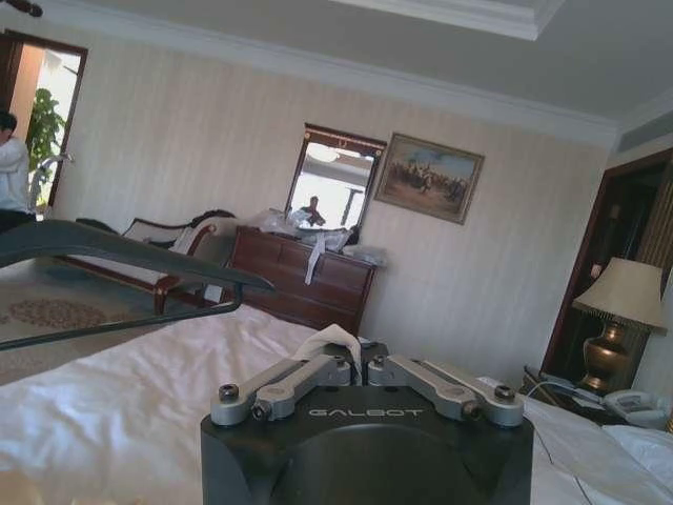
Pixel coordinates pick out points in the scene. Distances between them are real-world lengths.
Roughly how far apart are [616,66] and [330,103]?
2148mm

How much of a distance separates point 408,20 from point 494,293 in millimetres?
2247

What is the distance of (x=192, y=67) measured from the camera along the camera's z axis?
3.914 meters

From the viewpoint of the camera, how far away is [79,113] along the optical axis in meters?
4.121

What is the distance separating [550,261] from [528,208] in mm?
483

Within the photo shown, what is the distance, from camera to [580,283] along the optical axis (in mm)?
3333

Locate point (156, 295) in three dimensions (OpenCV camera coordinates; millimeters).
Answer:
(-1366, 311, 3211)

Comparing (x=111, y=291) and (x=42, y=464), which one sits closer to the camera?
(x=42, y=464)

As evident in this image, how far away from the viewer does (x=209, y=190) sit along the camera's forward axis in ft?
12.868

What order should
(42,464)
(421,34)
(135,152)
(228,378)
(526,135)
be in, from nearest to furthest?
(42,464) < (228,378) < (421,34) < (526,135) < (135,152)

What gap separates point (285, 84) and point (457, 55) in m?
1.566

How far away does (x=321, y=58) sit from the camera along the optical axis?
3.687 metres

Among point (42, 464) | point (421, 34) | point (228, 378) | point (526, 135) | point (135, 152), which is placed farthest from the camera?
point (135, 152)

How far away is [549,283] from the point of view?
347.3cm

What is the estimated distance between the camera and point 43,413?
0.751 meters

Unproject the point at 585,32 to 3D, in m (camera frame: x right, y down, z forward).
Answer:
(1.442, -1.267, 2.311)

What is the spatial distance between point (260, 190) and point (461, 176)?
1809 millimetres

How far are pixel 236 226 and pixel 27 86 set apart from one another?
3.152 metres

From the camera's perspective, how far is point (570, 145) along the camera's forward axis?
11.211ft

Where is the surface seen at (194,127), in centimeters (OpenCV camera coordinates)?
(-131.1, -122.3, 393.1)

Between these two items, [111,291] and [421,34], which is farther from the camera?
[111,291]

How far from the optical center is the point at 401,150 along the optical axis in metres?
3.625
